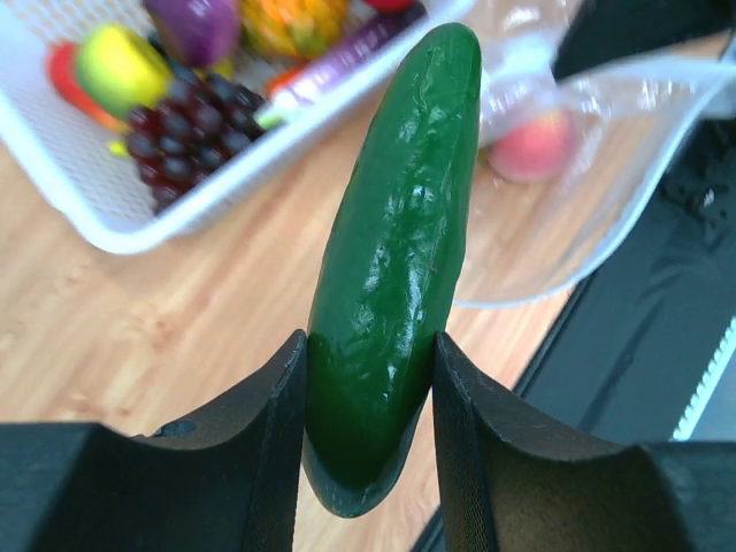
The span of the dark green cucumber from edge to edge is 4 cm.
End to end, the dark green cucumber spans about 16 cm.
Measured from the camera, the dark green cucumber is 13 cm away.
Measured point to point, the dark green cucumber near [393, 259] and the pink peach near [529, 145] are 25 cm apart.
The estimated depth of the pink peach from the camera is 34 cm.
